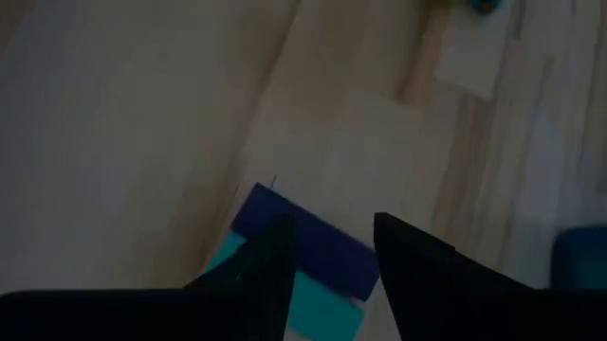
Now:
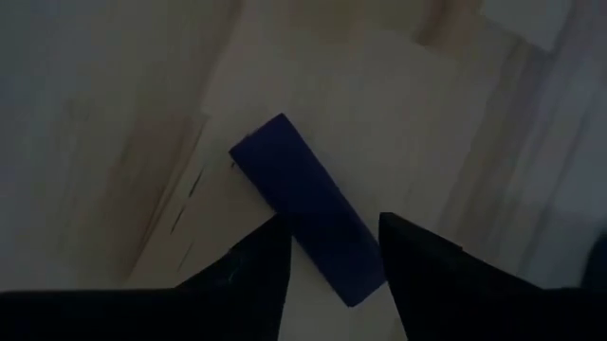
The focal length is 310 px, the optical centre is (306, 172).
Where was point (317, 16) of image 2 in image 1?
[318, 87]
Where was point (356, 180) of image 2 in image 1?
[358, 204]
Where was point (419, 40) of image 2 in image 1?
[393, 98]
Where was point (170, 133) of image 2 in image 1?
[216, 178]
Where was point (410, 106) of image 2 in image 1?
[392, 145]
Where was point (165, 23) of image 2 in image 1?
[211, 100]
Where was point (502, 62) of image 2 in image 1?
[456, 108]
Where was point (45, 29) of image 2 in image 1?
[127, 111]
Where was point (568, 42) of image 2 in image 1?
[501, 91]
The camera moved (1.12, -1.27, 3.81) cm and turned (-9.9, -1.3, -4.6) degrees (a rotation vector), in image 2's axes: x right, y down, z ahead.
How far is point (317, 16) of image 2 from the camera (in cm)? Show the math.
Match in image 1: (318, 87)
Lens distortion: small
With the camera's turn undone = (318, 87) rotated by (9.9, 1.3, 4.6) degrees = (336, 27)
Shift in x = 336 - 317 = 19 px
Pixels from centre = 336 - 306 = 30 px
Depth = (focal length × move right - pixels from centre × move ahead) / shift = (310 × 1.12 - 30 × 3.81) / 19 = (347.2 - 114.3) / 19 = 232.9 / 19 = 12.3 cm
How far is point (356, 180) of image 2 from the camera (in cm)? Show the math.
Match in image 1: (358, 204)
Lens distortion: small
With the camera's turn undone = (358, 204) rotated by (9.9, 1.3, 4.6) degrees = (364, 155)
Shift in y = 155 - 180 = -25 px
Pixels from centre = 155 - 172 = -17 px
Depth = (focal length × move down - pixels from centre × move ahead) / shift = (310 × (-1.27) - (-17) × 3.81) / (-25) = (-393.7 - (-64.77)) / (-25) = -328.93 / (-25) = 13.2 cm
